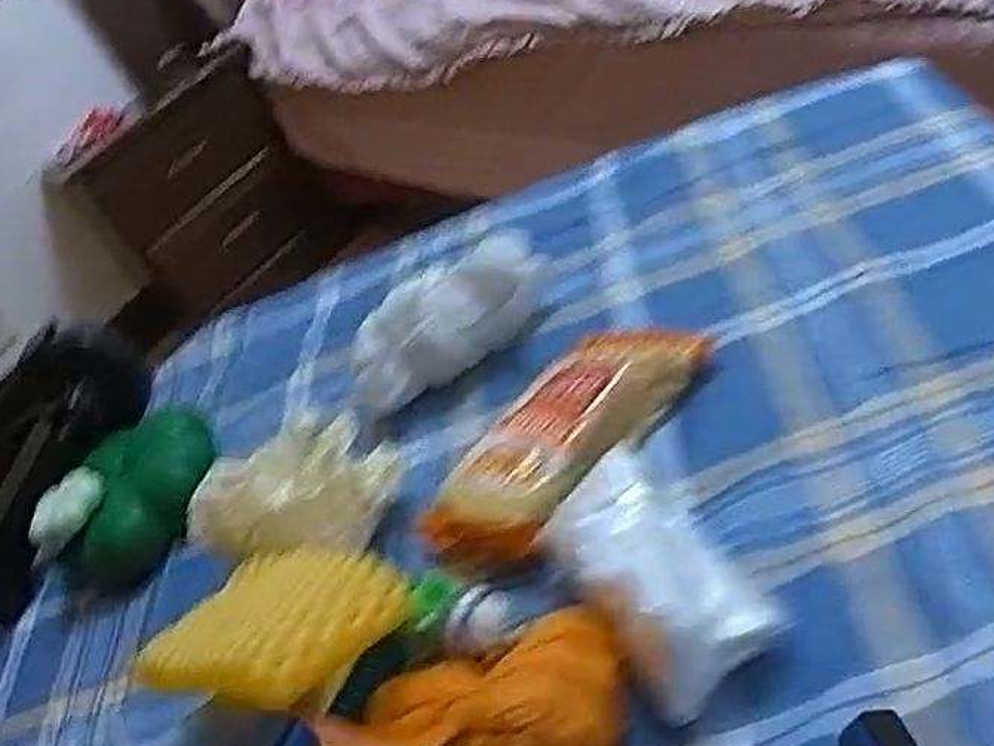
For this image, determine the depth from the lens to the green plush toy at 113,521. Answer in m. 0.343 meters
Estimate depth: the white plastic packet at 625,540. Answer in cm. 22.5 centimeters
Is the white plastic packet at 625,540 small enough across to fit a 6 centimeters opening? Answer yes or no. Yes
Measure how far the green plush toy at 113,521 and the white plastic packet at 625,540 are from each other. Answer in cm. 23.5 centimeters
